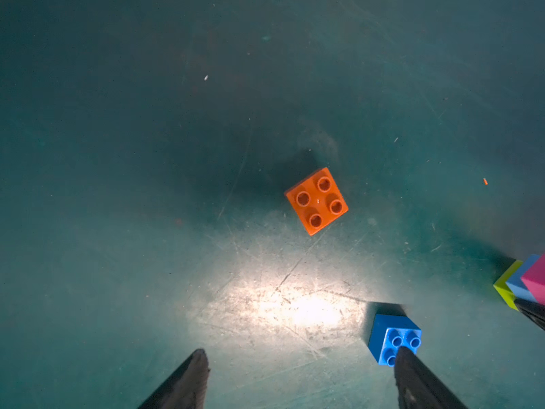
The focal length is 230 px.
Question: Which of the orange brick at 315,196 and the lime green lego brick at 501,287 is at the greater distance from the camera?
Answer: The lime green lego brick.

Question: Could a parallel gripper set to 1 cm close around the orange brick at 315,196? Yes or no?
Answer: No.

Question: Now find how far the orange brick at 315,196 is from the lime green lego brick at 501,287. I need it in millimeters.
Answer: 190 mm.

